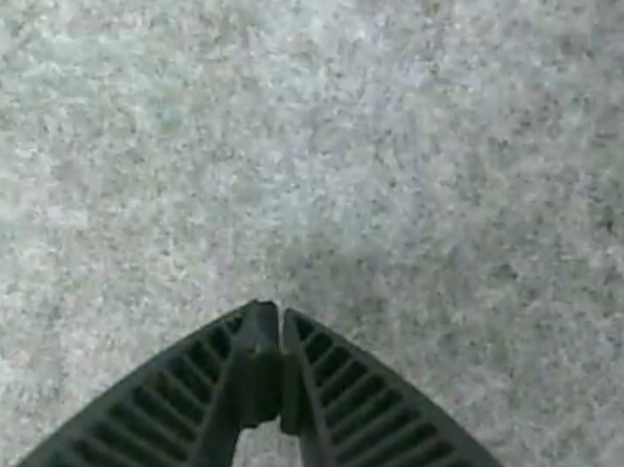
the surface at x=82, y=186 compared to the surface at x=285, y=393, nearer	The surface at x=285, y=393
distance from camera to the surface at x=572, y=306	133 millimetres
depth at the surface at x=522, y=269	134 millimetres
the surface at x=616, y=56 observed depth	134 millimetres
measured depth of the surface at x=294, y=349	116 millimetres
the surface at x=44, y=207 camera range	138 millimetres
